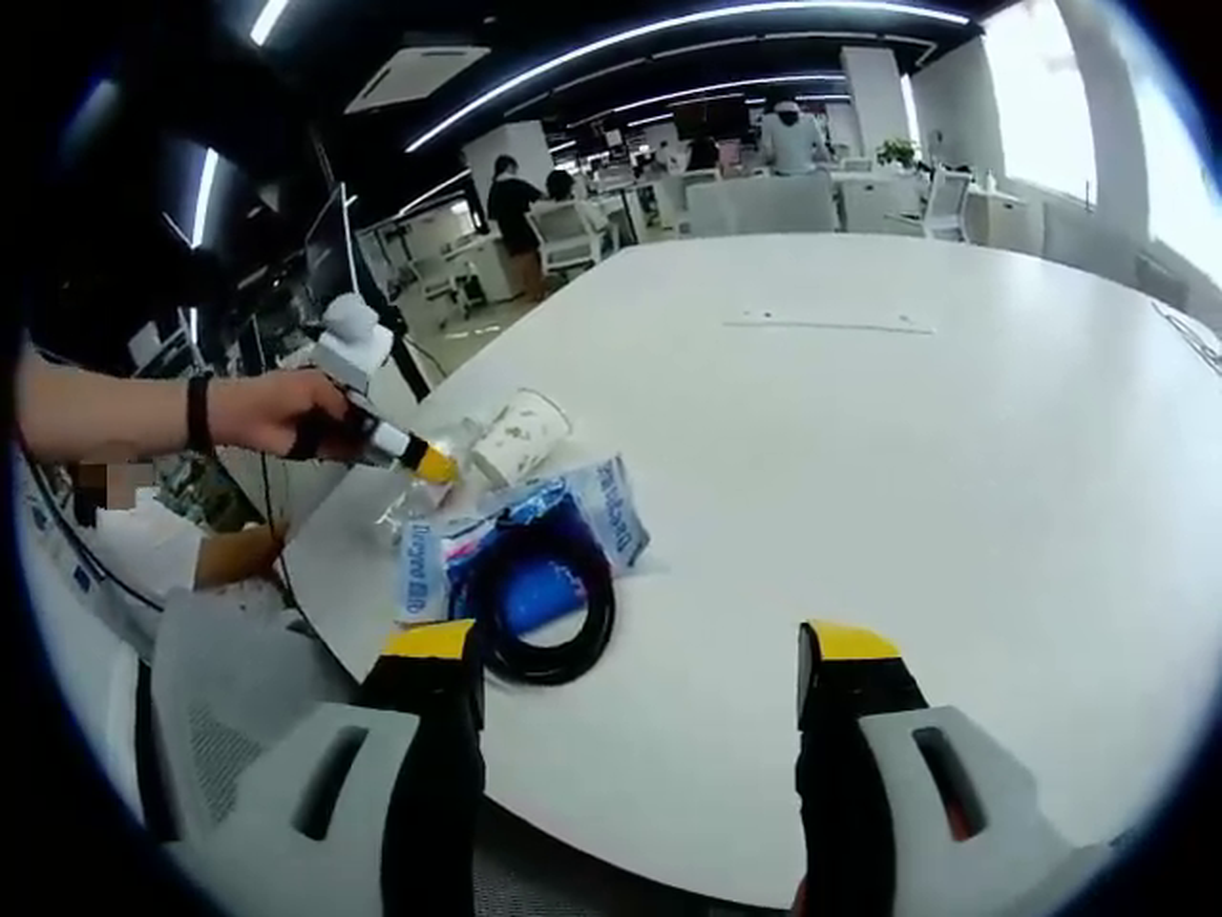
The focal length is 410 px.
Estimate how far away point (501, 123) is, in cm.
390.0
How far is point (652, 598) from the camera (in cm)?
24.5
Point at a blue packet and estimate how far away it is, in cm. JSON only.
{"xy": [531, 593], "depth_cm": 25.3}
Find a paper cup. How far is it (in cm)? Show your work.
Location: (527, 428)
Edges: (496, 416), (541, 461)
Apparent size = sqrt((541 - 496)**2 + (461 - 416)**2) = 64 px
True size ~ 5.8 cm
Distance = focal length * true size / apparent size = 410 * 5.8 / 64 = 37.2 cm
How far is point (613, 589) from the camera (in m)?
0.26
